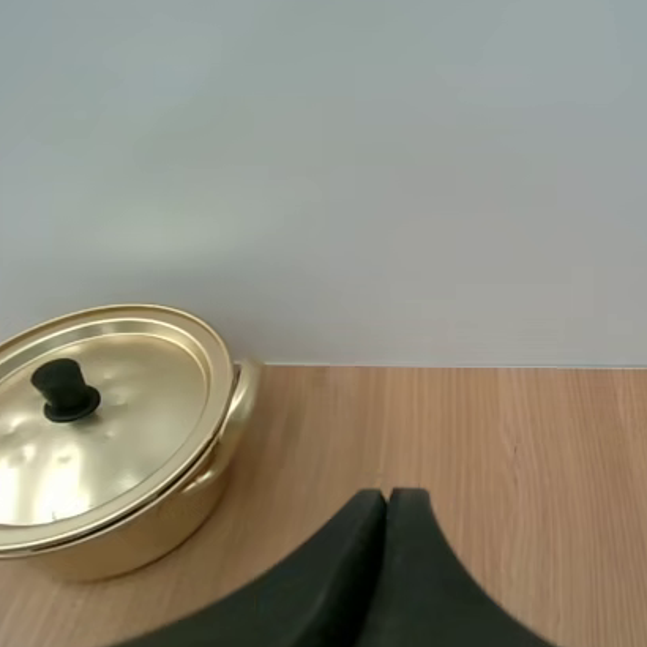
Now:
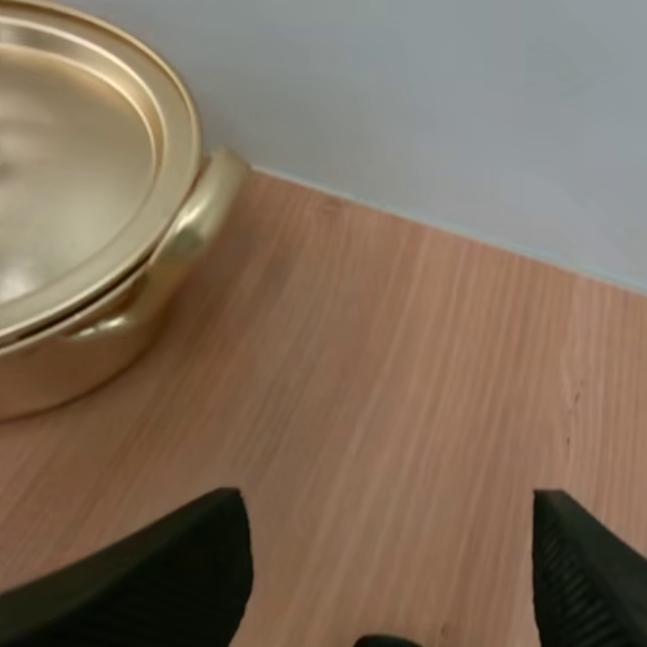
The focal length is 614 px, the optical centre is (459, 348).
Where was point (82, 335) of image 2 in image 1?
[189, 488]
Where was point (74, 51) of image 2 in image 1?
[149, 327]
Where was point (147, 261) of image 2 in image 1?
[217, 434]
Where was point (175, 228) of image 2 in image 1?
[231, 409]
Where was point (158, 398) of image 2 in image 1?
[236, 528]
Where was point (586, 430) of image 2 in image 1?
[526, 469]
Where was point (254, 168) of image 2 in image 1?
[266, 363]
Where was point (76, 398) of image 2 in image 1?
[184, 543]
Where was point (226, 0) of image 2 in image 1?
[224, 271]
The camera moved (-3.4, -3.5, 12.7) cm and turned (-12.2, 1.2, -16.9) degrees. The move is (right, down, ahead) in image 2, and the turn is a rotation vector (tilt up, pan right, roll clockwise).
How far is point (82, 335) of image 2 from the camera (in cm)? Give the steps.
Match in image 1: (189, 488)
Lens distortion: small
With the camera's turn undone = (189, 488) rotated by (12.2, -1.2, 16.9) degrees = (167, 272)
Shift in x = 167 - 82 = 85 px
Pixels from centre = 167 - 459 = -292 px
Depth = (focal length * move right - pixels from centre * move ahead) / shift = (614 * (-3.4) - (-292) * 12.7) / 85 = (-2087.6 - (-3708.4)) / 85 = 1620.8 / 85 = 19.1 cm
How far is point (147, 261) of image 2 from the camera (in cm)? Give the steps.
Match in image 1: (217, 434)
Lens distortion: small
With the camera's turn undone = (217, 434) rotated by (12.2, -1.2, 16.9) degrees = (205, 228)
Shift in x = 205 - 147 = 58 px
Pixels from centre = 205 - 459 = -254 px
Depth = (focal length * move right - pixels from centre * move ahead) / shift = (614 * (-3.4) - (-254) * 12.7) / 58 = (-2087.6 - (-3225.8)) / 58 = 1138.2 / 58 = 19.6 cm
